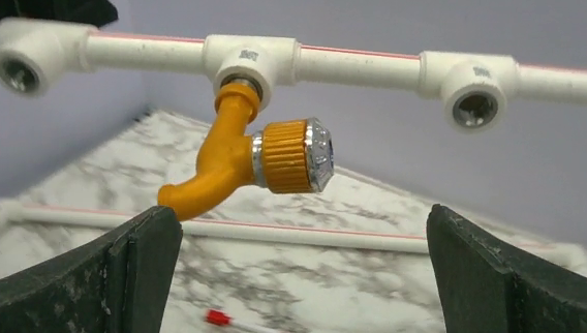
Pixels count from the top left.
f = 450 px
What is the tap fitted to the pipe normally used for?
Turning water on and off
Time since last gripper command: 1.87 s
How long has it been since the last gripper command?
It has been 1.87 s since the last gripper command.
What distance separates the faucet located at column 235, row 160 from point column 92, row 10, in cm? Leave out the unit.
24.7
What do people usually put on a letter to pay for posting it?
A postage stamp
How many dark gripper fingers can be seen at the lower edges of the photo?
Two
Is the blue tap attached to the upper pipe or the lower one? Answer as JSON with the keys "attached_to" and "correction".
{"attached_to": "upper pipe", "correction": "The tap is orange, not blue."}
